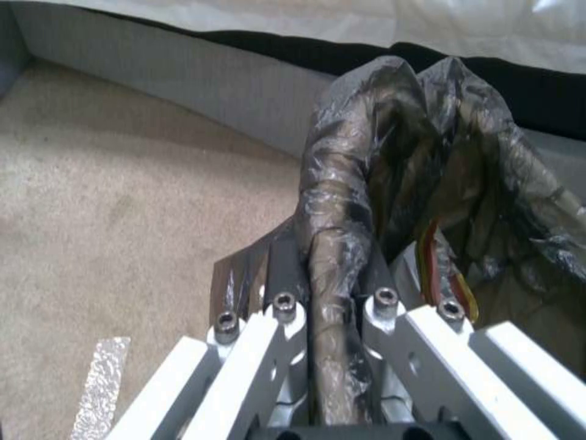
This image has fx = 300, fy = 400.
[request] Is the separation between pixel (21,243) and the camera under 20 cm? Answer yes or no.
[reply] no
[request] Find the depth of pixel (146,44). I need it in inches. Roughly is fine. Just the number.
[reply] 25
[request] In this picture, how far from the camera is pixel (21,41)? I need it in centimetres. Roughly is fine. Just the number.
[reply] 64
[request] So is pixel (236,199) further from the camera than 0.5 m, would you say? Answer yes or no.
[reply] yes
